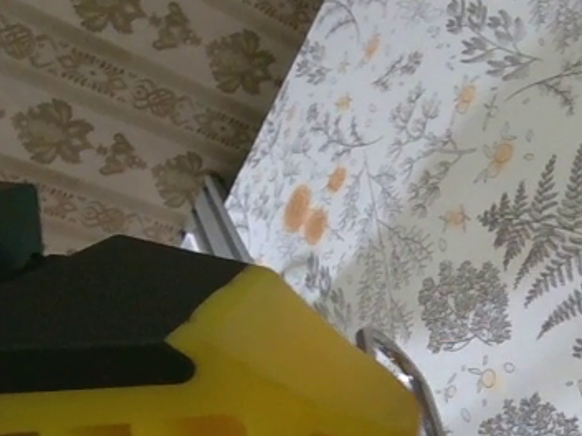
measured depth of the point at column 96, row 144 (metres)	0.70
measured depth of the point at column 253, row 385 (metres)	0.08
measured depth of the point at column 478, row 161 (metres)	0.36
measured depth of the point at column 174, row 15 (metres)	0.66
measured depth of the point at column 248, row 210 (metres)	0.62
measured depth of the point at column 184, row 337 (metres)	0.08
